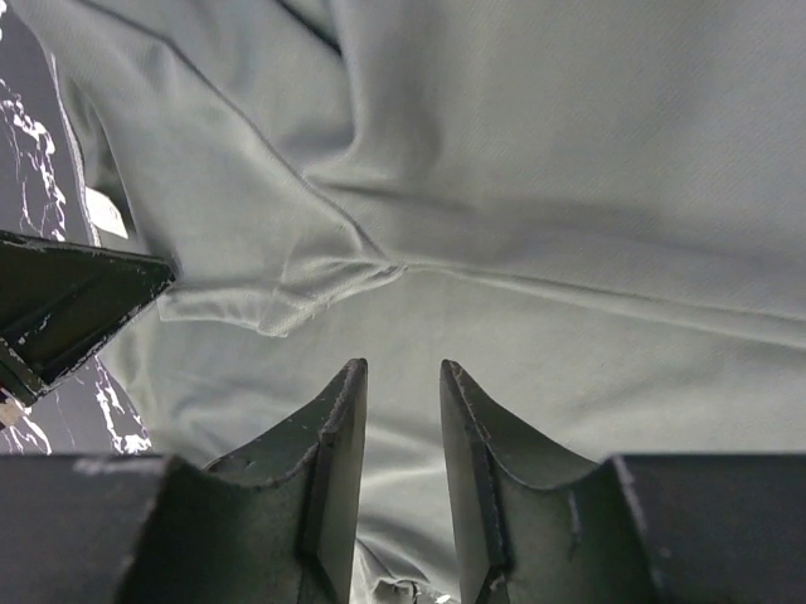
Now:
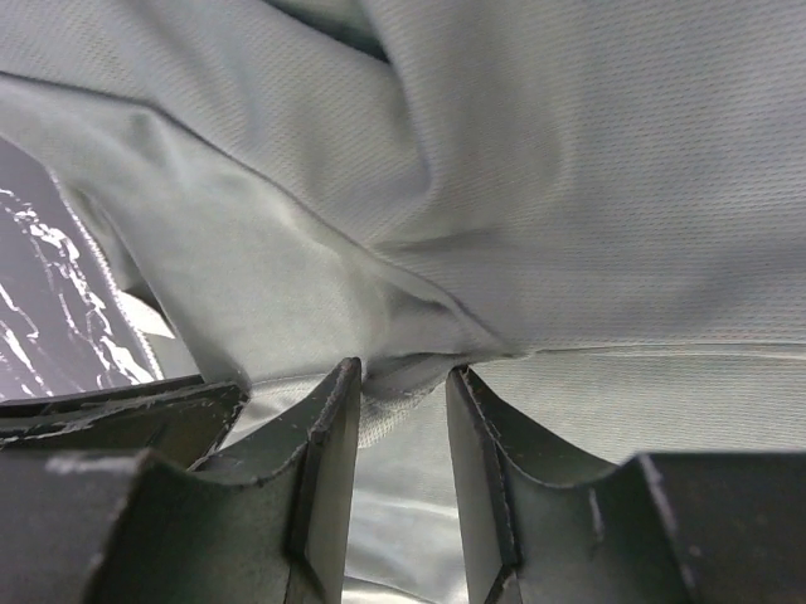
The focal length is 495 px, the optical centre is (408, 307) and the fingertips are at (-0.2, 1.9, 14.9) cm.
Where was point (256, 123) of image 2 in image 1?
[243, 74]
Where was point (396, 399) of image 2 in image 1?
[302, 299]
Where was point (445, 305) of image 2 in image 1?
[349, 229]
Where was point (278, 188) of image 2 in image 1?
[250, 124]
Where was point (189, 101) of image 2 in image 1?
[198, 45]
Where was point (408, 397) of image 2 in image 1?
[313, 298]
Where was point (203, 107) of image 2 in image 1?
[207, 52]
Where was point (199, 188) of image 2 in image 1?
[187, 113]
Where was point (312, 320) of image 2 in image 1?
[251, 236]
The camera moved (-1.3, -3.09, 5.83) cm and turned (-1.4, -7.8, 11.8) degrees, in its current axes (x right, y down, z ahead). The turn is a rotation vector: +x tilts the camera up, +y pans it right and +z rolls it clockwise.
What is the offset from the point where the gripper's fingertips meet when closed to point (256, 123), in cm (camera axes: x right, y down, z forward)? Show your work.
Match in image 1: (243, 74)
Lens distortion: small
Corrected for the turn = (243, 74) rotated by (1.4, 7.8, -11.8) degrees = (270, 100)
Parallax in y = 100 - 123 = -23 px
Pixels from centre = 100 - 307 = -207 px
Depth = (focal length · move down - pixels from centre · move ahead) / parallax = (495 · (-3.09) - (-207) · 5.83) / (-23) = (-1529.55 - (-1206.81)) / (-23) = -322.74 / (-23) = 14.0 cm
Right of the camera = (x - centre x) · depth / focal length = (256 - 408) · 14.0 / 495 = -4.3 cm
Down from the camera = (y - centre y) · depth / focal length = (123 - 307) · 14.0 / 495 = -5.2 cm
From the fingertips = (right, down, depth) - fingertips = (-4.3, -5.2, 14.0) - (-0.2, 1.9, 14.9) = (-4.1, -7.1, -0.9) cm
Between the fingers? no
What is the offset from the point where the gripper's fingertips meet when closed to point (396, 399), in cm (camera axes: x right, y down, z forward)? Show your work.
Match in image 1: (302, 299)
Lens distortion: small
Corrected for the turn = (302, 299) rotated by (1.4, 7.8, -11.8) degrees = (370, 302)
Parallax in y = 302 - 399 = -97 px
Pixels from centre = 302 - 307 = -5 px
Depth = (focal length · move down - pixels from centre · move ahead) / parallax = (495 · (-3.09) - (-5) · 5.83) / (-97) = (-1529.55 - (-29.15)) / (-97) = -1500.4 / (-97) = 15.5 cm
Right of the camera = (x - centre x) · depth / focal length = (396 - 408) · 15.5 / 495 = -0.4 cm
Down from the camera = (y - centre y) · depth / focal length = (399 - 307) · 15.5 / 495 = 2.9 cm
From the fingertips = (right, down, depth) - fingertips = (-0.4, 2.9, 15.5) - (-0.2, 1.9, 14.9) = (-0.2, 1.0, 0.6) cm
Between the fingers? maybe
